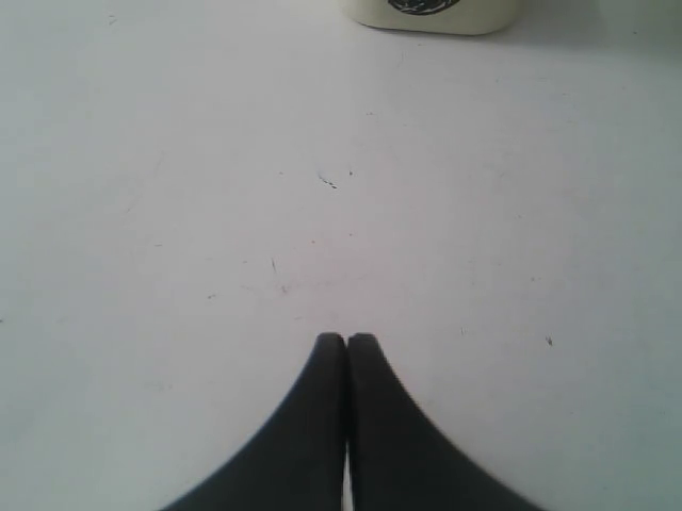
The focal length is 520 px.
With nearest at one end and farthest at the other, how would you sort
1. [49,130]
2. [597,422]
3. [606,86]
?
1. [597,422]
2. [49,130]
3. [606,86]

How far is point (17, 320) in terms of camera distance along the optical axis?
0.803ft

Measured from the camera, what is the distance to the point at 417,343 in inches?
9.55

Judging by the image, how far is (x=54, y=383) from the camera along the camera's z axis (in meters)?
0.224

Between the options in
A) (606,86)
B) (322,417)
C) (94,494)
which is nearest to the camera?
(322,417)

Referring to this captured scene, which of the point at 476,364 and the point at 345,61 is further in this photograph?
the point at 345,61

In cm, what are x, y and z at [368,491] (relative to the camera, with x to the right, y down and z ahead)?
(0.4, 3.2, 6.4)

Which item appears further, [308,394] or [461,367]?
[461,367]

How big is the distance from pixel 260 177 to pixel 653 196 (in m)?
0.237

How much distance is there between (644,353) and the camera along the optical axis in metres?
0.245

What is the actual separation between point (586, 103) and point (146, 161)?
30.5 cm

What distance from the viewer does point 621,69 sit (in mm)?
412

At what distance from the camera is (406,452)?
0.072 metres

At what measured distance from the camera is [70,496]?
0.640 ft

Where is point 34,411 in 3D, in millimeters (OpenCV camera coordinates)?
(-124, 73, 216)

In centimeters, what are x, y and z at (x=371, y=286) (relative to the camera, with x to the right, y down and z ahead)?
(1.6, 2.8, 26.4)

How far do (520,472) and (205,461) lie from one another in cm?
12.2

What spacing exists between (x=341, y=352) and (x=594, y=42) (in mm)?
439

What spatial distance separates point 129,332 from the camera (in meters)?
0.241

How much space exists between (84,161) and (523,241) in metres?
0.262

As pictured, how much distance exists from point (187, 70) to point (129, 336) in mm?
230

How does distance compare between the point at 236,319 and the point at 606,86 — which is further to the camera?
the point at 606,86

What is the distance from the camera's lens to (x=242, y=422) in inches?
8.45
